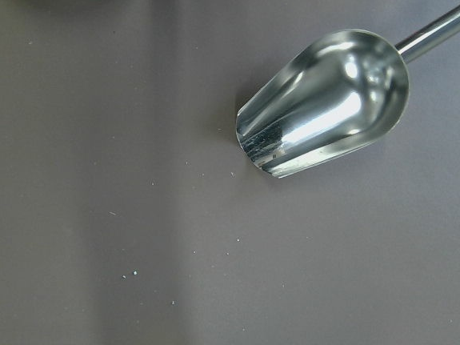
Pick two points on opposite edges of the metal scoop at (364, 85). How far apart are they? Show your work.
True size: about 9.2 cm
Edges: (332, 33), (391, 127)
Apparent size = sqrt((391 - 332)^2 + (127 - 33)^2) = 111 px
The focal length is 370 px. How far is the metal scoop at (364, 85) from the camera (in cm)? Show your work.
Depth = focal length * true size / apparent size = 370 * 9.2 / 111 = 30.7 cm
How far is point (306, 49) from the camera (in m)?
0.31
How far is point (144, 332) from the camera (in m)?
0.35
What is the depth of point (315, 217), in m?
0.35
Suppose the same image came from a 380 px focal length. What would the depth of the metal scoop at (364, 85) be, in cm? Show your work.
Depth = focal length * true size / apparent size = 380 * 9.2 / 111 = 31.5 cm
